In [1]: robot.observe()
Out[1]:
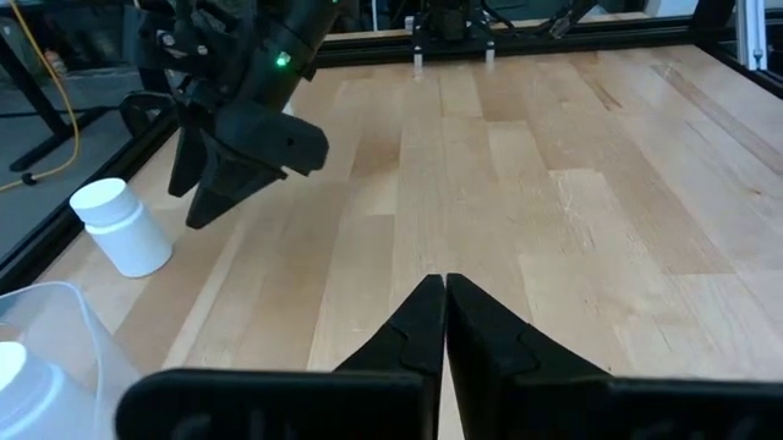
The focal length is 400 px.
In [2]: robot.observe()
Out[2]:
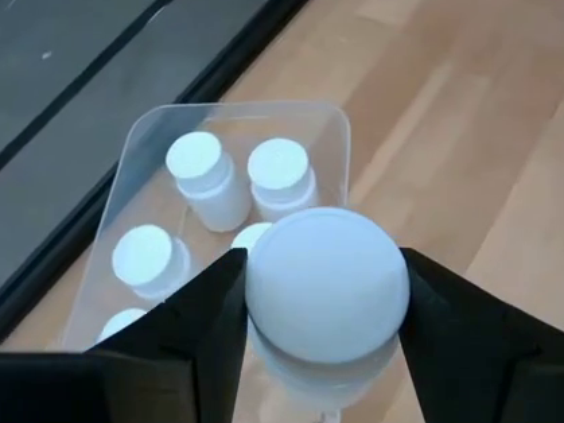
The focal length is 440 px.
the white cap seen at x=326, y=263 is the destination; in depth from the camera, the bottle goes closer
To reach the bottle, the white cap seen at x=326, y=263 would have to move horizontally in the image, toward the left.
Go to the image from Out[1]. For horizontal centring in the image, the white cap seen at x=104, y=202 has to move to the right.
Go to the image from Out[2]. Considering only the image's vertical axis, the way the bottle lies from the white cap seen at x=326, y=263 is up.
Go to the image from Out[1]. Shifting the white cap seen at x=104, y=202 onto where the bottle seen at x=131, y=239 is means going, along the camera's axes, 0.7 centimetres right, 2.7 centimetres down and 1.8 centimetres forward.
